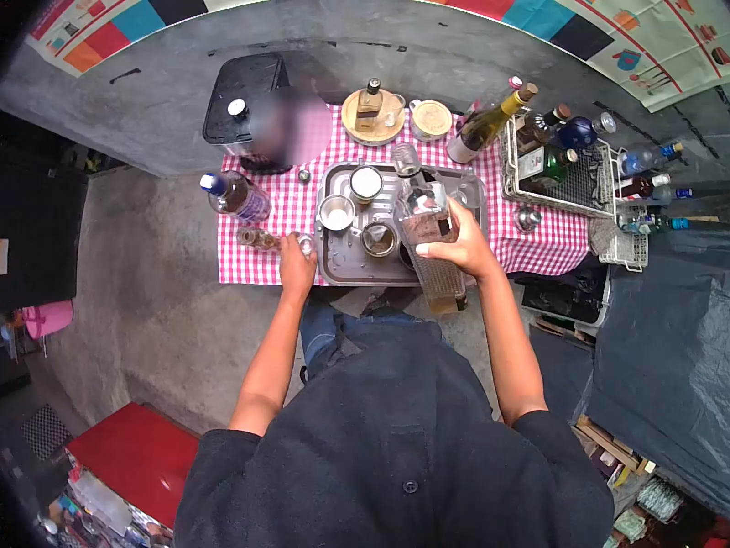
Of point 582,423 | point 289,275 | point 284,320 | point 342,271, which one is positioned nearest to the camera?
point 284,320

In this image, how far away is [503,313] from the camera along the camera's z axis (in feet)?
1.181

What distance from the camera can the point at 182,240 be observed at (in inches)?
52.69

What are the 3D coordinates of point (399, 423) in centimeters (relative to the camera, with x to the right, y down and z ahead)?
(3.0, 13.9, 23.5)

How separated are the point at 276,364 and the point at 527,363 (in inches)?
15.48

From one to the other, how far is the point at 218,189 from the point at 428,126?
493mm

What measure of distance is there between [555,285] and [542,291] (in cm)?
11.2

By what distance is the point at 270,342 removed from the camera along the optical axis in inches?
18.03

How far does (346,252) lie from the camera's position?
2.252 feet

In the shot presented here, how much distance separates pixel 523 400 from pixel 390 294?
3.563 feet

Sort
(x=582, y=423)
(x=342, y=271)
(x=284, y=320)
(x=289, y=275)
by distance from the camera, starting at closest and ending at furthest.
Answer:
(x=284, y=320) < (x=289, y=275) < (x=342, y=271) < (x=582, y=423)

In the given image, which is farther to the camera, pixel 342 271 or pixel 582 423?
pixel 582 423

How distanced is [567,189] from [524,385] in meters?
0.647

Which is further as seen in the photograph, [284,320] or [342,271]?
[342,271]

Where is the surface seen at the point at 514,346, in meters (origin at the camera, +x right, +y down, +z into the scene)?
(0.215, 0.106, 0.358)

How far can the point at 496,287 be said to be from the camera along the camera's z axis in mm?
357

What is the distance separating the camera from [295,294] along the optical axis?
20.83 inches

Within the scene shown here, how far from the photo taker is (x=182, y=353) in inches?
53.61

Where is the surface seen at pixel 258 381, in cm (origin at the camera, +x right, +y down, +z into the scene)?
(-17.1, 16.7, 39.8)

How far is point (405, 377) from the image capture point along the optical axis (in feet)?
1.041

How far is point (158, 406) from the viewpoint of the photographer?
4.529 feet

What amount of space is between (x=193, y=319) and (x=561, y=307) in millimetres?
1914
